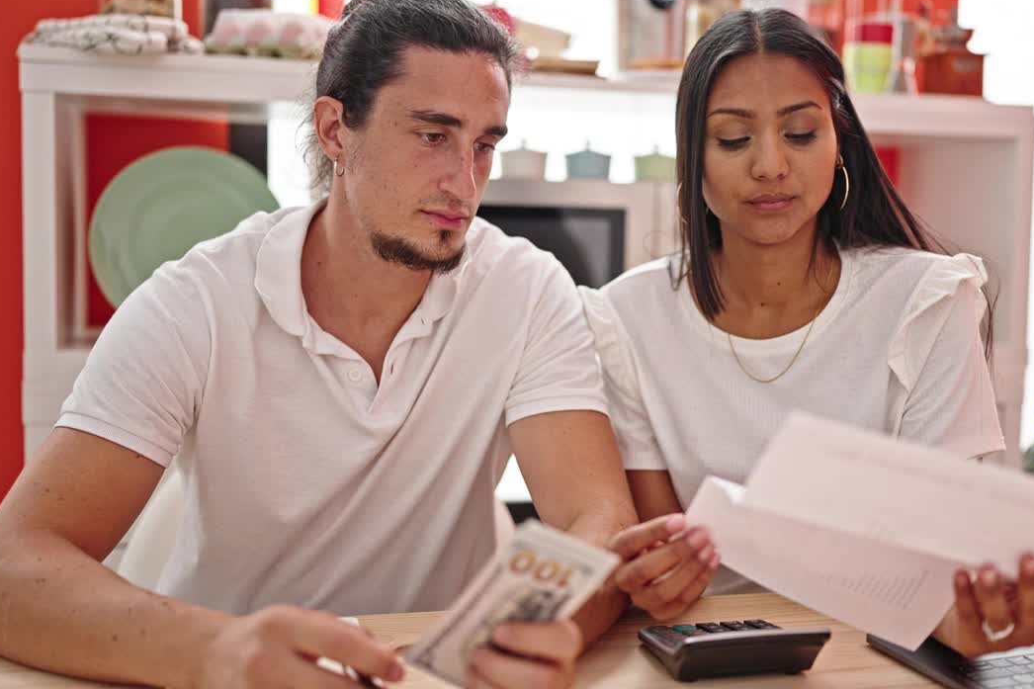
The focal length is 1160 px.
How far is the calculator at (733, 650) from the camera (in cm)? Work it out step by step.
Edges: (641, 646), (831, 633)
Actual size ≈ 18.6 cm
Apparent size = √((831 − 641)² + (646 − 633)²) = 190 px
Depth = focal length × actual size / apparent size = 1160 × 18.6 / 190 = 113.6 cm
